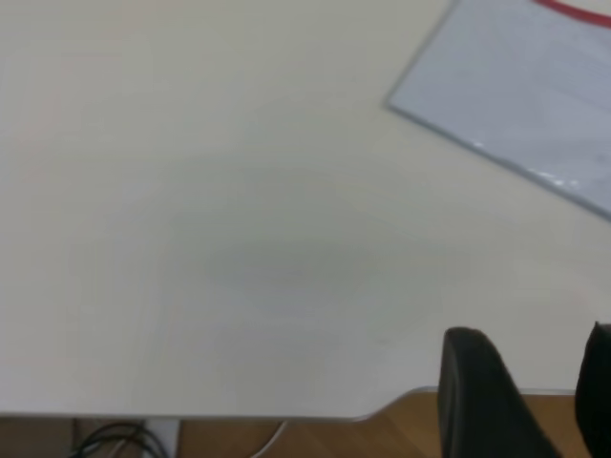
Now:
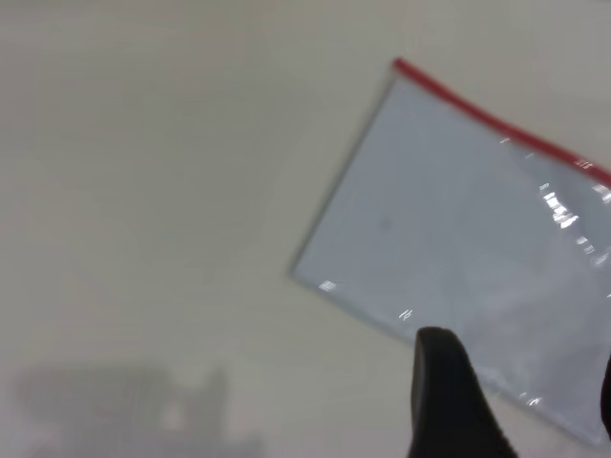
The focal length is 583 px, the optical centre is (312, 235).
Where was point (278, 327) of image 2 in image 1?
[372, 137]
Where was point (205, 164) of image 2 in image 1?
[315, 26]
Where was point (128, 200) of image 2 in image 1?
[257, 48]
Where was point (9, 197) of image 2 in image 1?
[173, 42]
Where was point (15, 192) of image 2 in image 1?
[178, 40]
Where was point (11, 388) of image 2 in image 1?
[170, 158]
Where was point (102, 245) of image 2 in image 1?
[237, 75]
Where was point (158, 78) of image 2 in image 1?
out of view
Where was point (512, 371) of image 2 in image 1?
[588, 181]
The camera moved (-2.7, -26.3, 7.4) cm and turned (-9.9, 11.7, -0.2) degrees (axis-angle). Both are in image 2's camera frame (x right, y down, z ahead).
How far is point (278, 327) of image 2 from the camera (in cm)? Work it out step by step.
Match in image 1: (372, 137)
Lens distortion: small
With the camera's turn undone = (372, 137) rotated by (9.9, -11.7, 0.2) degrees = (253, 29)
Disparity in y = 29 - 327 = -298 px
Pixels from centre = 29 - 235 = -206 px
Depth = (focal length * move down - pixels from centre * move ahead) / disparity = (583 * (-26.3) - (-206) * 7.4) / (-298) = (-15332.9 - (-1524.4)) / (-298) = -13808.5 / (-298) = 46.3 cm
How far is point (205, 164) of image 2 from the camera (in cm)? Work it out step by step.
Match in image 1: (315, 26)
Lens distortion: small
With the camera's turn undone = (315, 26) rotated by (9.9, -11.7, 0.2) degrees = (190, -103)
Disparity in y = -103 - 164 = -267 px
Pixels from centre = -103 - 235 = -338 px
Depth = (focal length * move down - pixels from centre * move ahead) / disparity = (583 * (-26.3) - (-338) * 7.4) / (-267) = (-15332.9 - (-2501.2)) / (-267) = -12831.7 / (-267) = 48.1 cm
